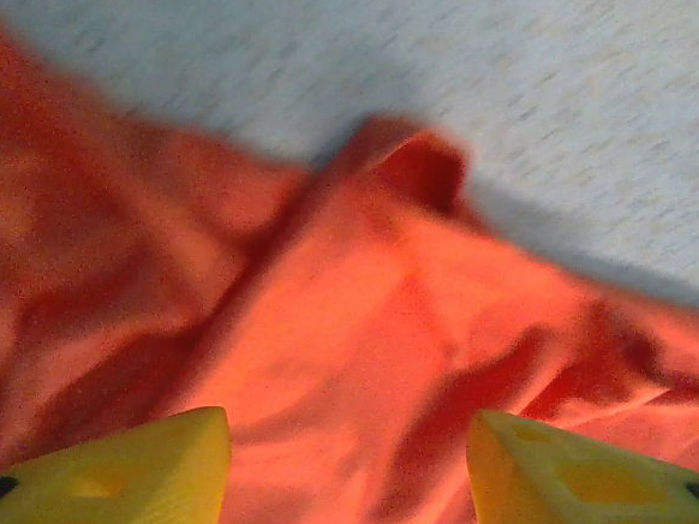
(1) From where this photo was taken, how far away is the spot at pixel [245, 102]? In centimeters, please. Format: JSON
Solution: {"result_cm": 12.1}
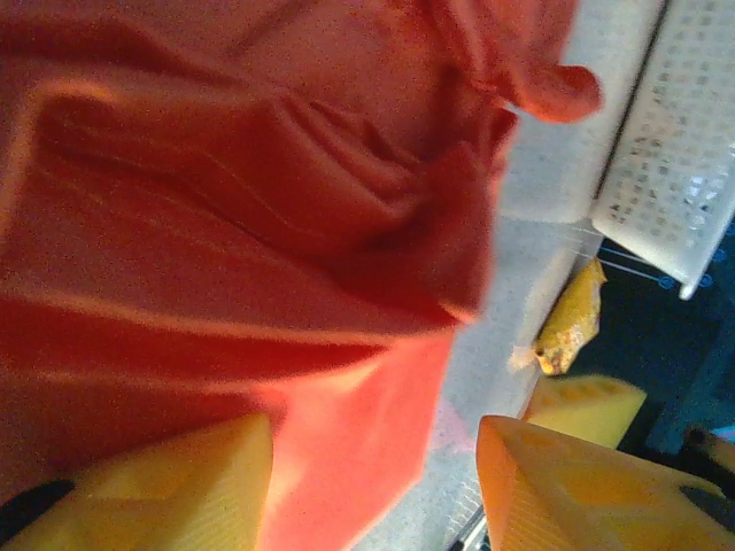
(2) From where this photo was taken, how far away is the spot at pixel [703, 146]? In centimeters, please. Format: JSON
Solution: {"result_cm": 36.1}
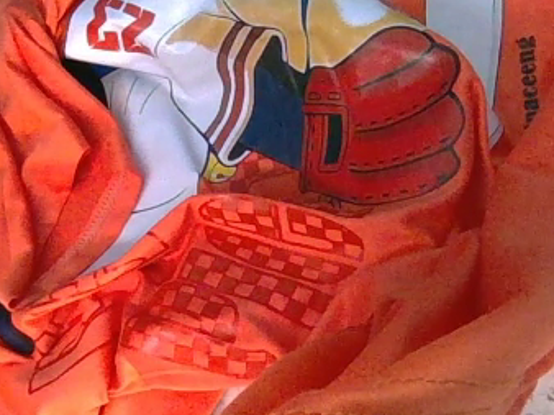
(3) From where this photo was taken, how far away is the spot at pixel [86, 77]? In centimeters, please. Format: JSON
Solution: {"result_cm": 31.4}
